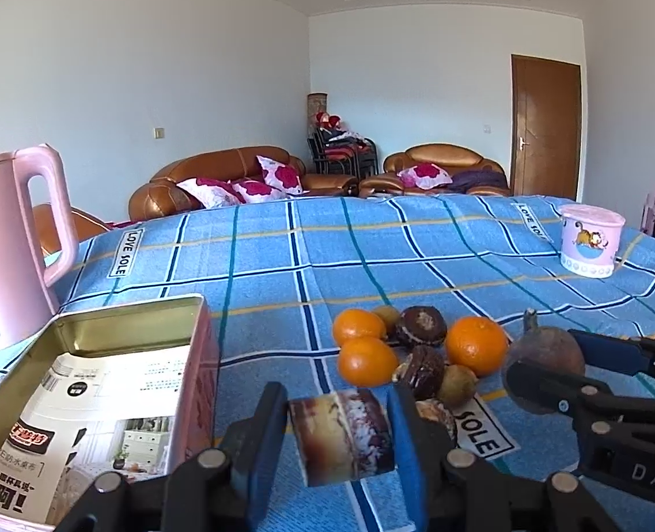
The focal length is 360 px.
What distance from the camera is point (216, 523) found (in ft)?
0.188

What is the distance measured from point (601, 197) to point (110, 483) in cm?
432.0

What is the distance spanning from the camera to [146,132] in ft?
7.732

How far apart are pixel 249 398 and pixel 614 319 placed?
352 millimetres

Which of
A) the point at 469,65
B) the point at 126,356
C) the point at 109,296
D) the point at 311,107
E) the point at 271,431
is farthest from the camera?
the point at 311,107

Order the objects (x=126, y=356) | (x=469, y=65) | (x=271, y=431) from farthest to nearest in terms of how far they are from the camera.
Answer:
(x=469, y=65)
(x=126, y=356)
(x=271, y=431)

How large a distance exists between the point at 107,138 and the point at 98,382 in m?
2.524

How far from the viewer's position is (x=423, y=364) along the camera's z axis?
19.4cm

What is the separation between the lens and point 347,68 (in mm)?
4084

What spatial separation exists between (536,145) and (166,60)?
12.950 feet

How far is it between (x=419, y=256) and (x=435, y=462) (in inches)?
14.78

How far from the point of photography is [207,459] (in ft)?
0.235

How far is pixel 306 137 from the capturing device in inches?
171.82

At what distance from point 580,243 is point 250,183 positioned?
8.413ft

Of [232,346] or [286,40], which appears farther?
[286,40]

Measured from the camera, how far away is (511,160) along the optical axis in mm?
3671

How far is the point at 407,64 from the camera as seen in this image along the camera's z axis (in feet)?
12.388

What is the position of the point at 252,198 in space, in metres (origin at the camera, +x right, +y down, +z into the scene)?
(-0.549, -0.503, 2.527)

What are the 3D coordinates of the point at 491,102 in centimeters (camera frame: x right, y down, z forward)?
(190.3, -199.6, 354.1)

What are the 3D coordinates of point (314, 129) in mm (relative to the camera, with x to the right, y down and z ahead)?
(-160, -1678, 4087)

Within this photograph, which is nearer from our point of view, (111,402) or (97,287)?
(111,402)

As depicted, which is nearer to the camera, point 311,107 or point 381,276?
point 381,276

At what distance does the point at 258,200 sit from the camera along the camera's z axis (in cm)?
253.3
